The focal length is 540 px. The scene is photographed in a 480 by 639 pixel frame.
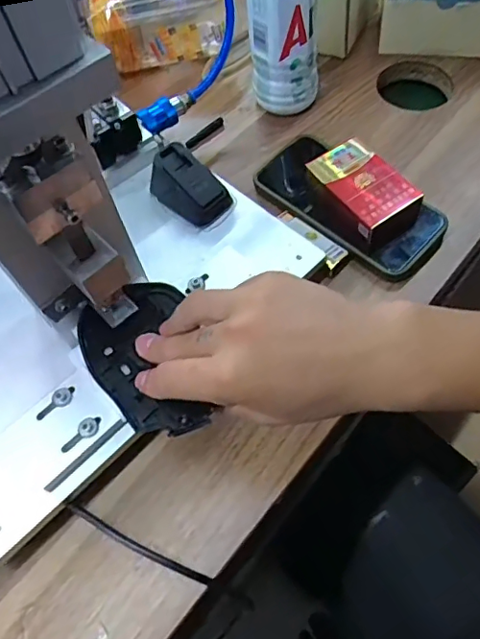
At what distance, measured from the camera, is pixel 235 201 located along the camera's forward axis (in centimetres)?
44.4

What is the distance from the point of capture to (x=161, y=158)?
16.85 inches

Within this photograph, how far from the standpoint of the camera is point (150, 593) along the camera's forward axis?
340 millimetres

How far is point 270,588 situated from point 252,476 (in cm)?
65.7

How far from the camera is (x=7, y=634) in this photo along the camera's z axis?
1.110ft

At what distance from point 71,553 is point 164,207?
261 mm

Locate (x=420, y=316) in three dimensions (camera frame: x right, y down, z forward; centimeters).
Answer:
(9.5, -0.2, 27.8)

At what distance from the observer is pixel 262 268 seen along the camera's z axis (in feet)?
1.299

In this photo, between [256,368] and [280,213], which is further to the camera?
[280,213]

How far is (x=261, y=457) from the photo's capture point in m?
0.370

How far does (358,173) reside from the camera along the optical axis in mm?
433

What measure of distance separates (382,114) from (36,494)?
0.443m

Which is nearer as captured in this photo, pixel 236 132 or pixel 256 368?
pixel 256 368

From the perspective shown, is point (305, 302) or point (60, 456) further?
point (60, 456)

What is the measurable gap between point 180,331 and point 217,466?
0.348 ft

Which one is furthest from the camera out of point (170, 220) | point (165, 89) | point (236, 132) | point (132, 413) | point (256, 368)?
point (165, 89)

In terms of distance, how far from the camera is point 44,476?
351mm

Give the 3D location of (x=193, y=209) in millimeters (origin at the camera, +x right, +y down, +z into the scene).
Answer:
(-37, -89, 430)

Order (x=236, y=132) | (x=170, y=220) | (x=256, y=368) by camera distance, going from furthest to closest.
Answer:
(x=236, y=132) → (x=170, y=220) → (x=256, y=368)

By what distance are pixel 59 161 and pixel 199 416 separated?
0.518ft

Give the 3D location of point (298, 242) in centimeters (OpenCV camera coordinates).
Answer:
(4.6, -6.2, 42.0)

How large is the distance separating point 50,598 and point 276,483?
15.1 cm

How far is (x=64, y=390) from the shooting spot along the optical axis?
369 mm
